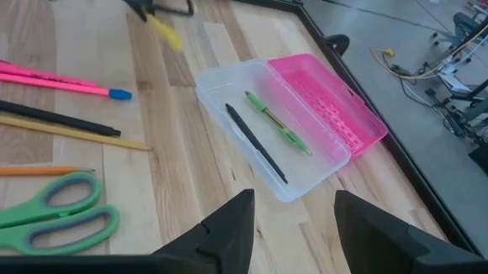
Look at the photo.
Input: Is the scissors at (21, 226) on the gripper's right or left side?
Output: Left.
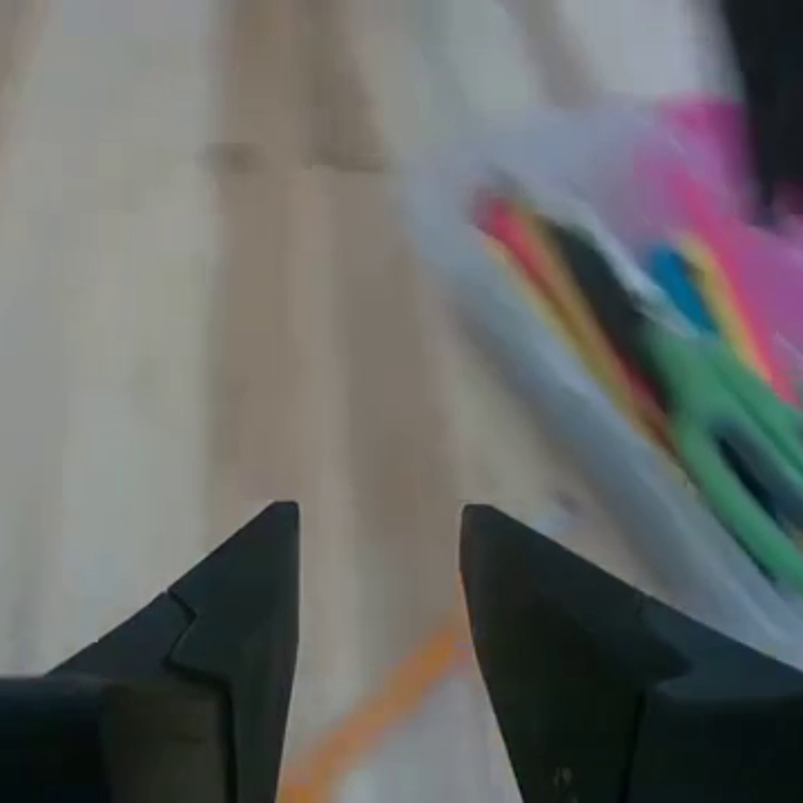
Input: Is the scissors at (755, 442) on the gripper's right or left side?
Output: Right.
